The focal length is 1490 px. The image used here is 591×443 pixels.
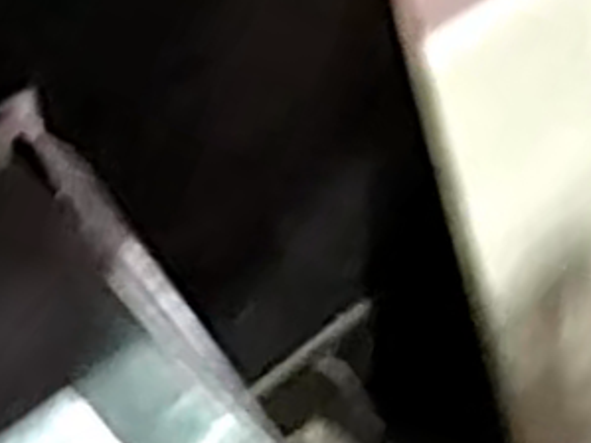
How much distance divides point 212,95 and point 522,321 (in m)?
0.33

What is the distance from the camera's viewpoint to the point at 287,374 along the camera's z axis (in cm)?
125.7

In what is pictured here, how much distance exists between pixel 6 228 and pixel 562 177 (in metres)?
0.45

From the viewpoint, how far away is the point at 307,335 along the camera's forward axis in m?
1.26

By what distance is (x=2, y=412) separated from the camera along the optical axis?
105.0 centimetres

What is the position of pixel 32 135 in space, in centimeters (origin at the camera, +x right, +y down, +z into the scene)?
(-15.4, -5.1, 90.3)

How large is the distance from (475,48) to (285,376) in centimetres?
33.0

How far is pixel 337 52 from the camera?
3.572ft

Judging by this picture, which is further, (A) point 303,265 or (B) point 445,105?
(A) point 303,265

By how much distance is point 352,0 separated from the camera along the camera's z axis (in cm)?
106.4

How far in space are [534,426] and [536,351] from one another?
6.5 centimetres

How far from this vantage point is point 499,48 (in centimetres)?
113.4

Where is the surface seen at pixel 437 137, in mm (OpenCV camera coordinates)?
(105, -62, 1091)

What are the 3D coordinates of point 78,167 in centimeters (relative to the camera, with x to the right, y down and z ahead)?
(-12.8, -3.3, 90.5)

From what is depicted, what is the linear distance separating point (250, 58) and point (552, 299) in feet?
1.16

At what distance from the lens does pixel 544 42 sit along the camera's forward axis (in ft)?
3.84

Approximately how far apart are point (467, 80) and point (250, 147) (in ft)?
0.56

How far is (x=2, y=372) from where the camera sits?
3.436 ft

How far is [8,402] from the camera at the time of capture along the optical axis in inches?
41.22
